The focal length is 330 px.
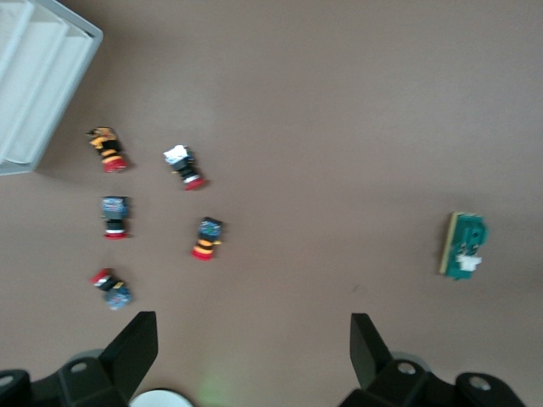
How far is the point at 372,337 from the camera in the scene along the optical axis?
0.124m

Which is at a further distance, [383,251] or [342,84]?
[383,251]

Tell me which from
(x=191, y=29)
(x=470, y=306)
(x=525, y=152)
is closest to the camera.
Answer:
(x=191, y=29)

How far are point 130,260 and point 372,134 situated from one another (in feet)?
1.703

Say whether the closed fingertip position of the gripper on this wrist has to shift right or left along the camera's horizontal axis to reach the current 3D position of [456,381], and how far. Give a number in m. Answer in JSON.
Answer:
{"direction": "right", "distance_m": 0.066}

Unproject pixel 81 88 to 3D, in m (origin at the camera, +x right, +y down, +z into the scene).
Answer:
(-0.343, -0.211, 0.579)

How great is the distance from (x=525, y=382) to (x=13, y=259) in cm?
107.6

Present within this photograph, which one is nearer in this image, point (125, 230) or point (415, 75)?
point (415, 75)

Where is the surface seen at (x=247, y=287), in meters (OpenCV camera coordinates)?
(-0.053, 0.157, 0.649)

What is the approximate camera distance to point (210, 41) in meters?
0.564

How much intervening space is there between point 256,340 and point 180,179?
0.358 metres

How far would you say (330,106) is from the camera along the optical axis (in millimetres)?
584

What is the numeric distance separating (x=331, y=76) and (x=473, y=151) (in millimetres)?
294

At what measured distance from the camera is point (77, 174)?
609 millimetres

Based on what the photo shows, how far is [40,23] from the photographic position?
0.454 meters

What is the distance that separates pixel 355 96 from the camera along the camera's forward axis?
0.580m

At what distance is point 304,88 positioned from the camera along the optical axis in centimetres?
57.8

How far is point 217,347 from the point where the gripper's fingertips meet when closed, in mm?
568

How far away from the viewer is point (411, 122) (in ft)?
1.931

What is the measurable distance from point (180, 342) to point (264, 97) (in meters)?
0.512

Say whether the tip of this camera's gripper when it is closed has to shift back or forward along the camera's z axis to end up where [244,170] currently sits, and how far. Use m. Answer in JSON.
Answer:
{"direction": "forward", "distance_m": 0.441}

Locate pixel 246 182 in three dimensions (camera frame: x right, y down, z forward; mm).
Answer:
(-51, -45, 610)

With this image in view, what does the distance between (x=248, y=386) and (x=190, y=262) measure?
0.296 meters

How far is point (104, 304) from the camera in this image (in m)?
0.658

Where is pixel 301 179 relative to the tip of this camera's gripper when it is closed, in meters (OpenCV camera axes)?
(0.061, -0.114, 0.444)

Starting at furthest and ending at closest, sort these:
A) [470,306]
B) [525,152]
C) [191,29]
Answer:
[470,306]
[525,152]
[191,29]
